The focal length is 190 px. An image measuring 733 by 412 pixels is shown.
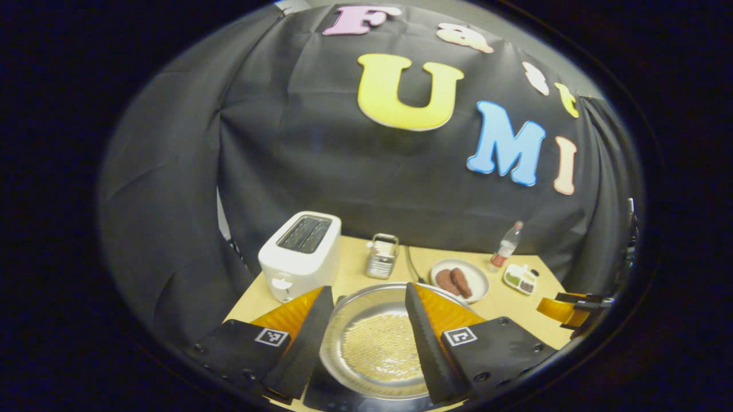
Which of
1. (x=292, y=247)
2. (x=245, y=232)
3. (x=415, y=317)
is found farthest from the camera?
(x=245, y=232)

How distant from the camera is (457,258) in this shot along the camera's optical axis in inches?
23.97

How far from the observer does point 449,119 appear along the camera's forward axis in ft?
1.651

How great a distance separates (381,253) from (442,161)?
399 millimetres

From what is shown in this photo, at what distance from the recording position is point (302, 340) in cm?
6.6

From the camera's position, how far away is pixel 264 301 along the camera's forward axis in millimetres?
394

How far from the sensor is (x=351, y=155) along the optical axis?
1.904 ft

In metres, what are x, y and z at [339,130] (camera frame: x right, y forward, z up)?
(-0.087, 0.545, 0.289)

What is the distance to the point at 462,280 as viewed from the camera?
513 millimetres

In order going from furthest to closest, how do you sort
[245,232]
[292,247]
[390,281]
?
[245,232] > [390,281] > [292,247]

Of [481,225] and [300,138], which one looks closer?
[300,138]

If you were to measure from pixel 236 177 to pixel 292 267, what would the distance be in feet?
1.979

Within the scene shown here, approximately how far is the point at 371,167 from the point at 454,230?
429mm

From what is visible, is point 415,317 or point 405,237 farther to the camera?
point 405,237

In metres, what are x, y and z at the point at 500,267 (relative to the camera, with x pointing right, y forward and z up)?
(0.543, 0.551, -0.273)

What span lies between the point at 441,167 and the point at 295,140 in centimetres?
51.5

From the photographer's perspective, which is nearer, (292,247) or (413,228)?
(292,247)

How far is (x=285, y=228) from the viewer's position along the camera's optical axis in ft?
1.499

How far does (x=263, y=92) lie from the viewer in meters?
0.478

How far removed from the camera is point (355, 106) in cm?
51.1

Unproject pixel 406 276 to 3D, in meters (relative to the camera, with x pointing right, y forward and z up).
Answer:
(0.133, 0.552, -0.257)

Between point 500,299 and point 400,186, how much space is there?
1.978 feet

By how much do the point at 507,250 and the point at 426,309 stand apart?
65.3 centimetres
